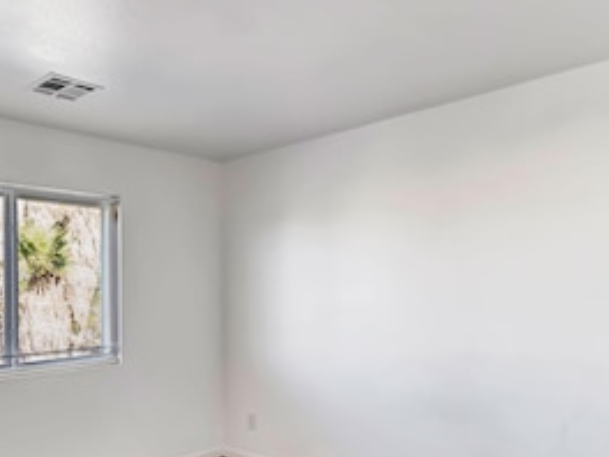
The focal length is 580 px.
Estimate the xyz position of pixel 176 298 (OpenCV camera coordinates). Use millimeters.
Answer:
(-1011, 570, 4442)

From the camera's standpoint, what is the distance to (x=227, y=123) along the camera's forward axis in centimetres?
381

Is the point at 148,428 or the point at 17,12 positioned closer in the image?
the point at 17,12

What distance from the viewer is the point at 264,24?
2.47 m

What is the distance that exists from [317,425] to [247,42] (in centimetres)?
265

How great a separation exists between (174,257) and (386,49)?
2.41 meters

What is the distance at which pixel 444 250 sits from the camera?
3537mm

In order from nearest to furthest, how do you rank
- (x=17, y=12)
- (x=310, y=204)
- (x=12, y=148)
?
1. (x=17, y=12)
2. (x=12, y=148)
3. (x=310, y=204)

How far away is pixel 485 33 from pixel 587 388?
69.8 inches

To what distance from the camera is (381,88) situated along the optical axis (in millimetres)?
3320

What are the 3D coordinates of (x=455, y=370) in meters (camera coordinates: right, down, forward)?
(0.87, 0.85, 3.41)

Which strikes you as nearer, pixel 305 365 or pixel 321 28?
pixel 321 28

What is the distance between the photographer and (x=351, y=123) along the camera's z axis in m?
3.96

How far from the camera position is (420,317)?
359 cm

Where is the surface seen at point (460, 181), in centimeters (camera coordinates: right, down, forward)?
(89, -25, 351)

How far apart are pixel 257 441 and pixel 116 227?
1.98 metres

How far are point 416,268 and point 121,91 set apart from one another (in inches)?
78.9

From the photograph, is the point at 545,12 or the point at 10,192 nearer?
the point at 545,12

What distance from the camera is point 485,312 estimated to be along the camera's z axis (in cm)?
333

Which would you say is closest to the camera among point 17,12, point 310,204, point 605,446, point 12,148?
point 17,12

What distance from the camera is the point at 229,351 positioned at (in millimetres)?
4714

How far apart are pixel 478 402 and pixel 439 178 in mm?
1331

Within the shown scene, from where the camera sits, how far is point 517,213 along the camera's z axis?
10.7 feet
